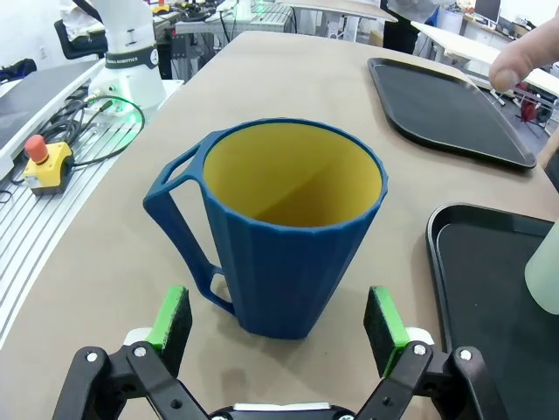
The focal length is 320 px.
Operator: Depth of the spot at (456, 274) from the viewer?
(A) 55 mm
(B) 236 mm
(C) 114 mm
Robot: B
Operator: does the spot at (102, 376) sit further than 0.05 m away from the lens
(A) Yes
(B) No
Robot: A
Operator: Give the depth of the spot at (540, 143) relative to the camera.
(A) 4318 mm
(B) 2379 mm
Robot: B
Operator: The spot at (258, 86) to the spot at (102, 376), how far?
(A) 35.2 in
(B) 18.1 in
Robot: B
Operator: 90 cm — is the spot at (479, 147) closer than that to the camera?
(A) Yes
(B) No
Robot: A
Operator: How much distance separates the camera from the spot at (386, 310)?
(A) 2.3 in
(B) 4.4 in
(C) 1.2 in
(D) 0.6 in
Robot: B
